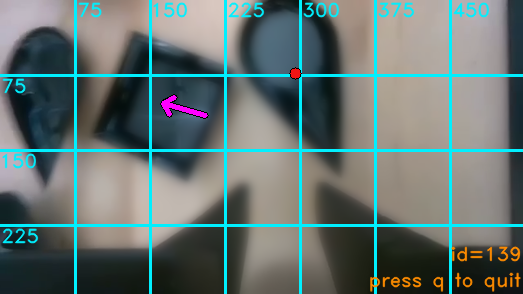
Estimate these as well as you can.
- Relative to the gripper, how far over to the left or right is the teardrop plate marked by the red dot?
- Right: 7 mm.
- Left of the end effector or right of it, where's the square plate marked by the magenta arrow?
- Left.
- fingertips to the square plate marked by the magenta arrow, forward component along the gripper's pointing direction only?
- Approx. 52 mm.
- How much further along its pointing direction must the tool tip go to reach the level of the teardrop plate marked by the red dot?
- Approx. 40 mm.
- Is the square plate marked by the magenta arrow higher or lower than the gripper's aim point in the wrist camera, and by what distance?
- Up: 27 mm.
